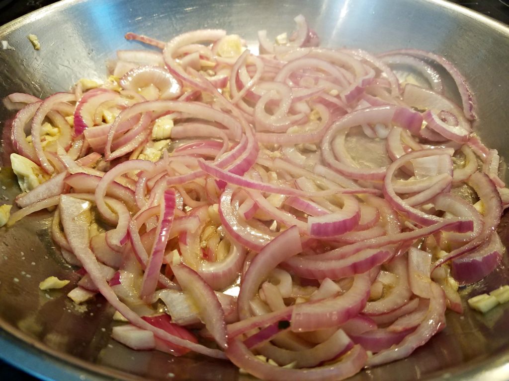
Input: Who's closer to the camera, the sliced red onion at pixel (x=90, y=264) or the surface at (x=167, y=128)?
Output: The sliced red onion at pixel (x=90, y=264)
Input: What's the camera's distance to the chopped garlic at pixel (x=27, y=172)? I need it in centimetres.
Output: 21 cm
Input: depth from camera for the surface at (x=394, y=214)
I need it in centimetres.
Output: 20 cm
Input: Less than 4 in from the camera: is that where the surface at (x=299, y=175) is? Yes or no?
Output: No
